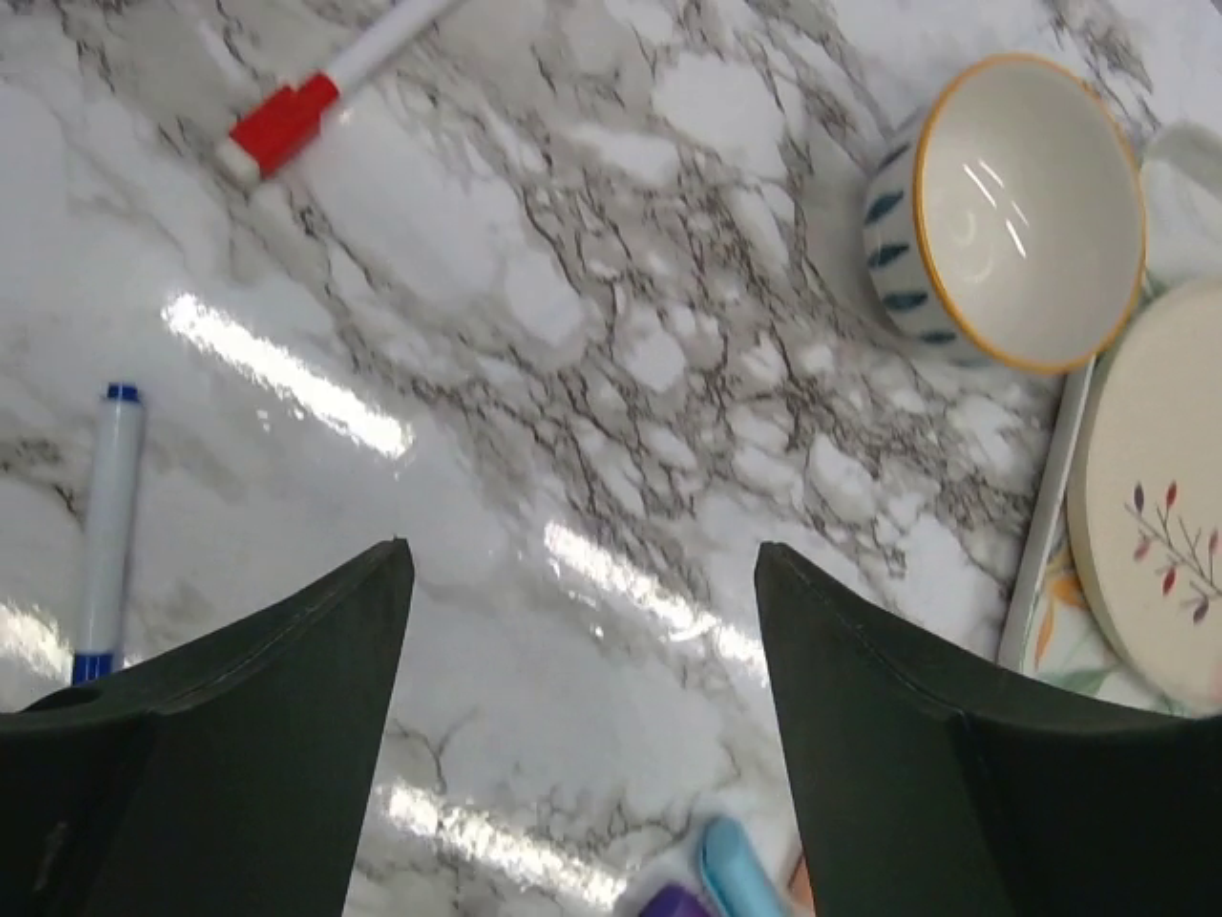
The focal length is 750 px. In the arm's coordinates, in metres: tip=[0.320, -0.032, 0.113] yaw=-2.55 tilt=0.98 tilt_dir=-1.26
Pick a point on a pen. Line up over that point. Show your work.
Pen: pixel (121, 411)
Spot straight below the gripper: (480, 541)
Offset right in the image ≈ -0.100 m
Offset up in the image ≈ 0.037 m
Image right, in the arm's axes = (cos(yaw), sin(yaw)) = (cos(-2.55), sin(-2.55)) = (-0.830, -0.558)
Image up, in the arm's axes = (-sin(yaw), cos(yaw)) = (0.558, -0.830)
Move = offset right · image right + offset up · image up = -0.100 · (-0.830, -0.558) + 0.037 · (0.558, -0.830) = (0.104, 0.025) m
New position = tip + move = (0.320, -0.032) + (0.104, 0.025) = (0.424, -0.007) m
Distance to move = √(0.104² + 0.025²) = 0.107 m
Lined up to begin with (within 0.02 m)? 0.107 ≥ 0.02, so no
